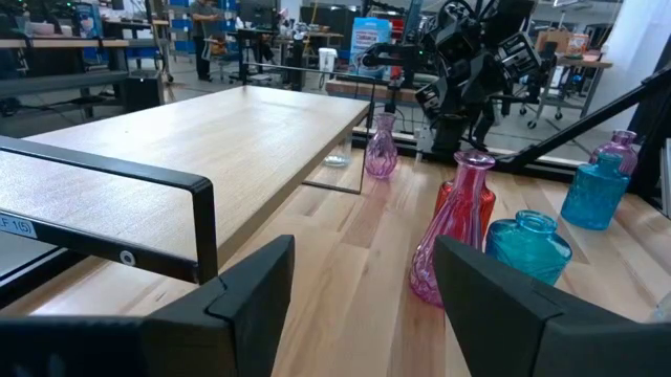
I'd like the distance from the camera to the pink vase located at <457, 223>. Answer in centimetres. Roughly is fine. About 30 centimetres from the camera.
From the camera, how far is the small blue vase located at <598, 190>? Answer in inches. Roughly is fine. The small blue vase located at <598, 190> sits about 19 inches away.
